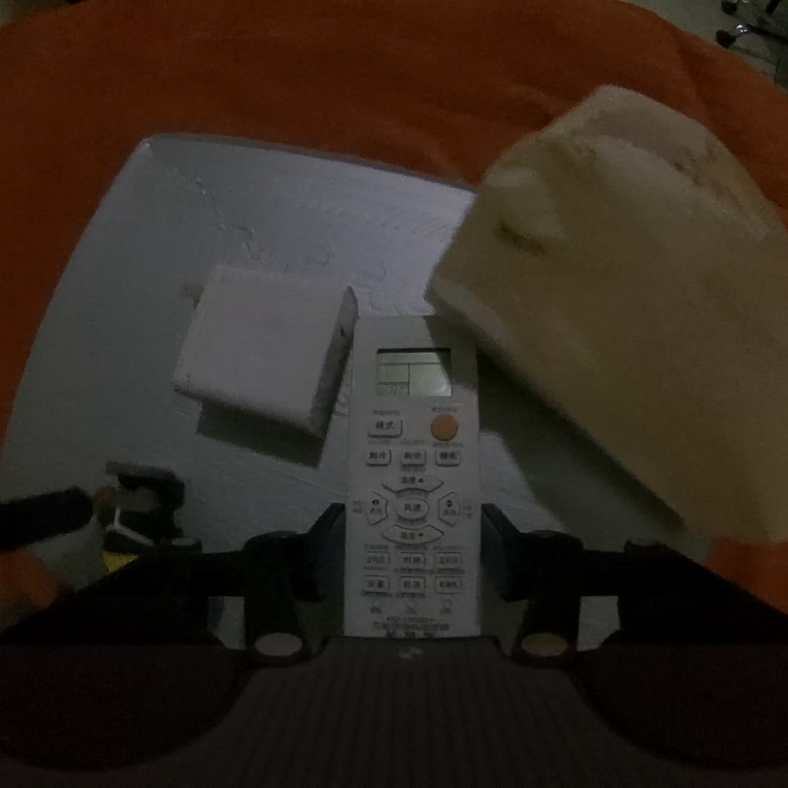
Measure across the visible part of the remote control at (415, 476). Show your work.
Physical span ≈ 3.9 cm
Endpoints: (349, 476), (478, 477)
Span in the image = sqrt((478 - 349)^2 + (477 - 476)^2) = 129 px
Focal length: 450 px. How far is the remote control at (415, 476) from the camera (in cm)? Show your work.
Distance from the camera = focal length * physical span / span in the image = 450 * 3.9 / 129 = 13.6 cm
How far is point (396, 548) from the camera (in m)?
0.127
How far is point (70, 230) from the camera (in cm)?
23.7
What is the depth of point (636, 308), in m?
0.095
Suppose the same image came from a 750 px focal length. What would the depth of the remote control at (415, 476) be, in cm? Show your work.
Distance from the camera = focal length * physical span / span in the image = 750 * 3.9 / 129 = 22.7 cm
